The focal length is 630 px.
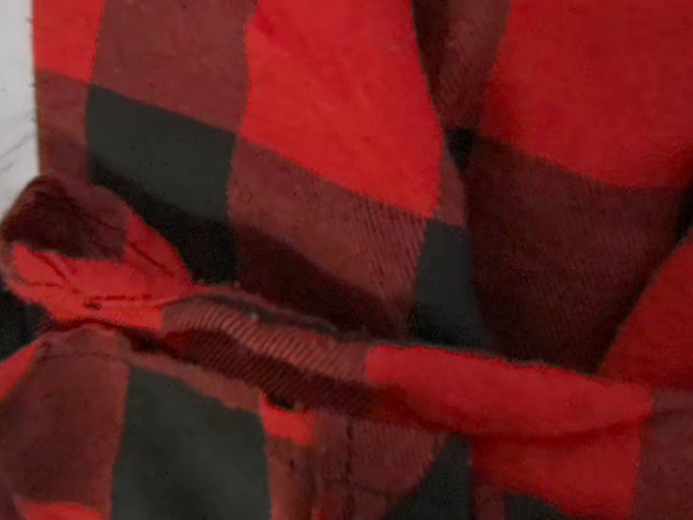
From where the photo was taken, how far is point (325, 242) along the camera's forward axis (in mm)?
107

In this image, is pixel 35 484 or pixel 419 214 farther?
pixel 35 484

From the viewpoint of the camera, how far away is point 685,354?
10.6cm

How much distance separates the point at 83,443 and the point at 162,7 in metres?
0.084

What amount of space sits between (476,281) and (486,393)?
0.025 metres

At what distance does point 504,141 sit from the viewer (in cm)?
10.9

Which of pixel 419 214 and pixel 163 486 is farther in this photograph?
pixel 163 486

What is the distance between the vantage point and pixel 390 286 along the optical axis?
0.341 feet

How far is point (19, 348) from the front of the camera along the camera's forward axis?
135 millimetres

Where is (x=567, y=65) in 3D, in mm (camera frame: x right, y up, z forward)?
(35, 29, 100)

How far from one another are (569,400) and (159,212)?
0.081 m

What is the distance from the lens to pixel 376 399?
103mm

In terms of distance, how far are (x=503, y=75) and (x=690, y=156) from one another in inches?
1.23

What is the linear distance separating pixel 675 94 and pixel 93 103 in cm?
10.7

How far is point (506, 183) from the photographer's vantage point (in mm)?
111

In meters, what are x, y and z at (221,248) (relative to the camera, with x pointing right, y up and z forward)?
(-0.024, 0.002, 0.121)

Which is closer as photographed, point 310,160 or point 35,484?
point 310,160

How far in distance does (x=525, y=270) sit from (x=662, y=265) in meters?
0.022

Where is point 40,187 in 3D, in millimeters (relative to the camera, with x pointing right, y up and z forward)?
(-64, 14, 127)

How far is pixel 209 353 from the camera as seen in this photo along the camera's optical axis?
11.4cm

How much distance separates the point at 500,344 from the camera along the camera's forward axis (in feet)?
0.392
